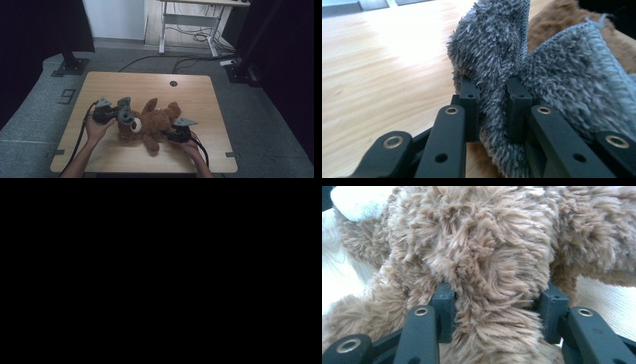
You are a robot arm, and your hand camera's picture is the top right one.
closer: point [562, 106] or point [375, 30]: point [562, 106]
the cloth at [500, 63] z-depth: 10 centimetres
camera range to point [359, 46]: 29 centimetres
less depth (point [624, 126] vs point [360, 150]): point [624, 126]
